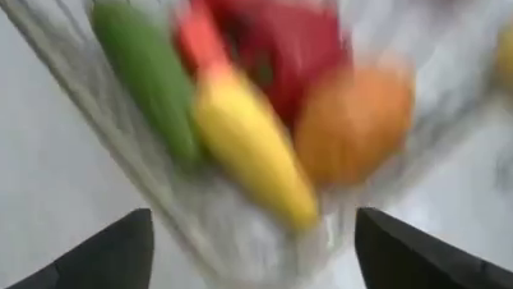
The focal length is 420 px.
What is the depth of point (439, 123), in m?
0.315
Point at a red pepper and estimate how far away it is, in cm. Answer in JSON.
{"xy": [281, 28], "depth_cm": 28.5}
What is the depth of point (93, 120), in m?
0.352
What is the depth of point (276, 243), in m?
0.299
